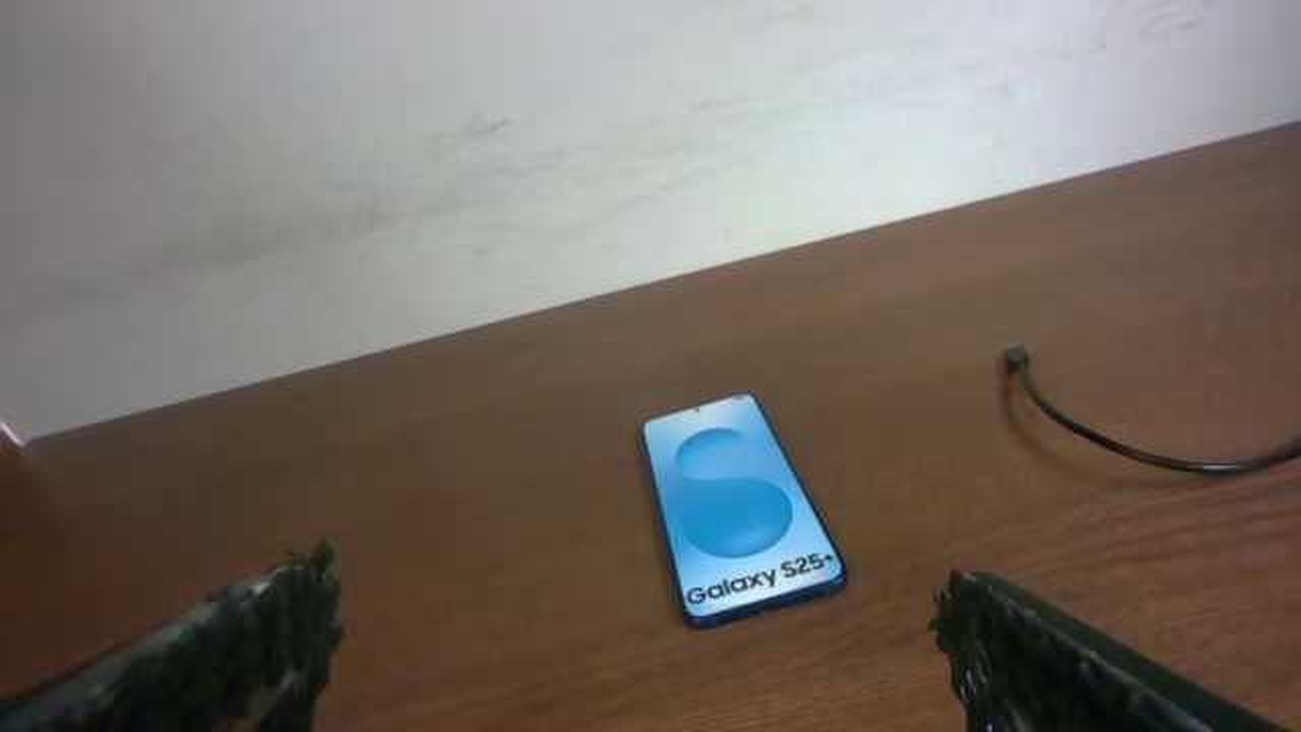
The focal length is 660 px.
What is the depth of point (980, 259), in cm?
53.3
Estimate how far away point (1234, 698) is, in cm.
22.2
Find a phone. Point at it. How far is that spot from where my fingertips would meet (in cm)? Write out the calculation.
Where the fingertips would meet: pixel (645, 601), depth ~ 9.5 cm
Phone: pixel (753, 547), depth ~ 32.0 cm
Forward = object depth - fingertip depth = 32.0 - 9.5 = 22.5 cm
Right of the fingertips ~ 5.0 cm
Down from the fingertips ~ 5.4 cm
Distance = sqrt(forward**2 + right**2 + down**2) = sqrt(22.5**2 + 5.0**2 + 5.4**2) = 23.7 cm
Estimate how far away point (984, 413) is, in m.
0.373
